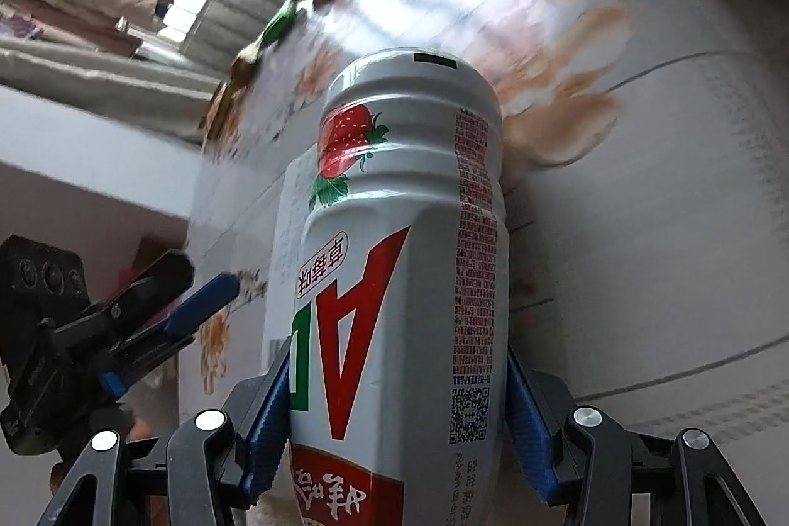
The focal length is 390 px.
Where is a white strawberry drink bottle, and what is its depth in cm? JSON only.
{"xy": [399, 314], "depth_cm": 8.1}
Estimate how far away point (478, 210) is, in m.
0.094
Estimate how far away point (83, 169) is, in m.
0.894
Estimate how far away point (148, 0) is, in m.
1.178
